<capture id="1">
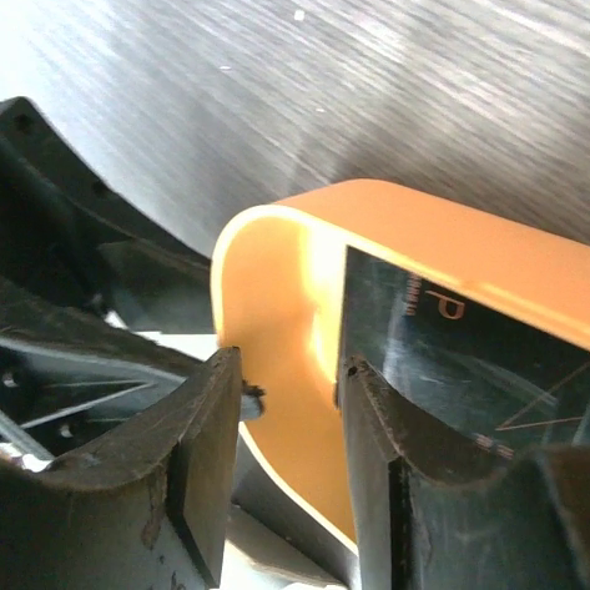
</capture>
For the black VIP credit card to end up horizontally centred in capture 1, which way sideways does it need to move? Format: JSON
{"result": "left"}
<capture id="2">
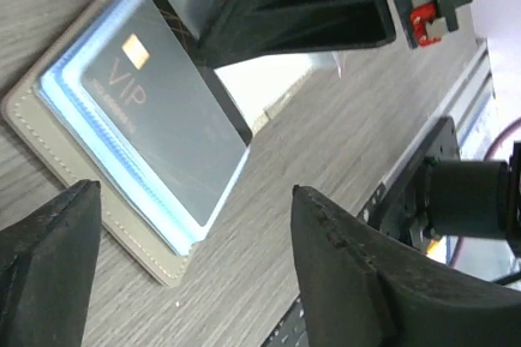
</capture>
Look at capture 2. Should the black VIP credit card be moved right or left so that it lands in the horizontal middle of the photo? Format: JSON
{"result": "right"}
